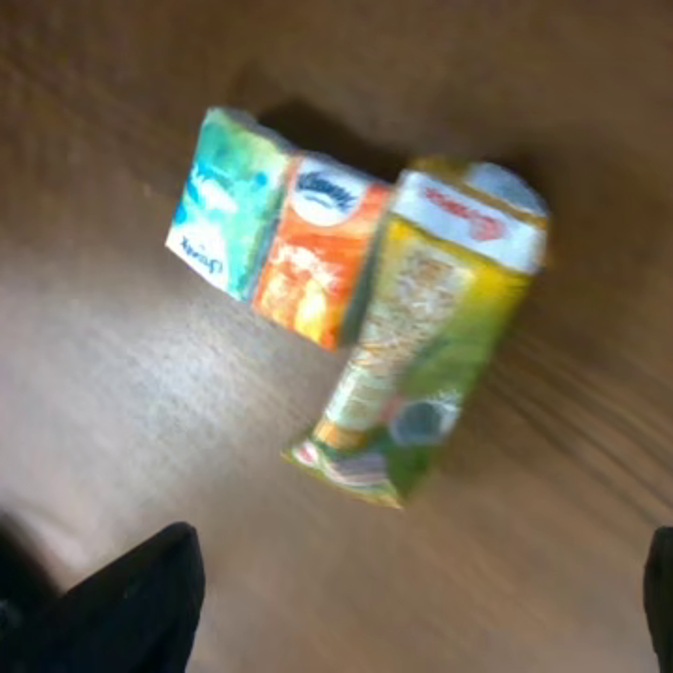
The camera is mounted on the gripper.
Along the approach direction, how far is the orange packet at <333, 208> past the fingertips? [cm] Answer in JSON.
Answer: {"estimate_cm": 16.8}
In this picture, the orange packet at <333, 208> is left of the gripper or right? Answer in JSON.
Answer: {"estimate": "left"}
